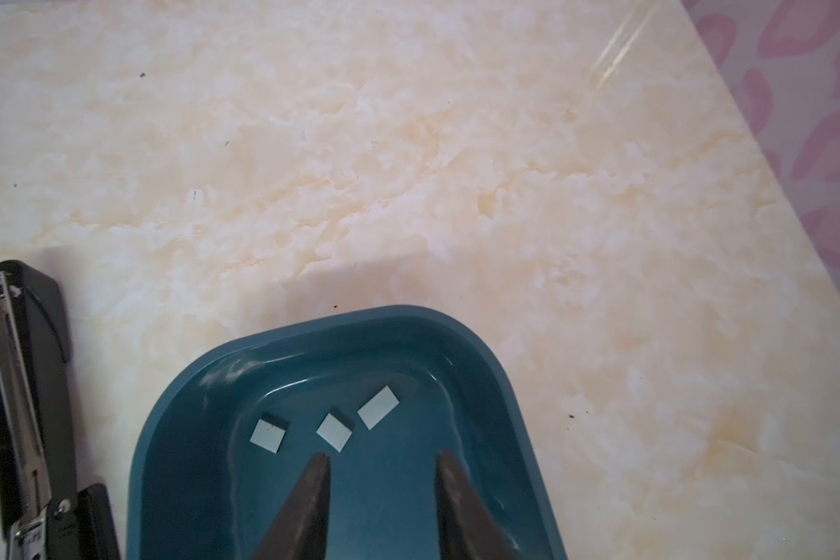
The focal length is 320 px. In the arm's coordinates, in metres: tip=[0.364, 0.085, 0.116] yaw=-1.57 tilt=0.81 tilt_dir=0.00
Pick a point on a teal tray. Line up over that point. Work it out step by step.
Teal tray: pixel (209, 485)
Spot straight below the gripper: (376, 438)
Offset right in the image ≈ -0.091 m
Offset up in the image ≈ -0.020 m
Image right, in the arm's axes = (cos(yaw), sin(yaw)) = (cos(-1.57), sin(-1.57)) = (0.001, -1.000)
Image up, in the arm's axes = (-sin(yaw), cos(yaw)) = (1.000, 0.001)
Move = offset right × image right + offset up × image up = -0.091 × (0.001, -1.000) + (-0.020) × (1.000, 0.001) = (-0.020, 0.091) m
Target = tip + move = (0.364, 0.085) + (-0.020, 0.091) = (0.344, 0.176) m
Length of the move = √((-0.020)² + 0.091²) = 0.093 m
Lined up before the move (within 0.02 m)? 0.093 ≥ 0.02, so no
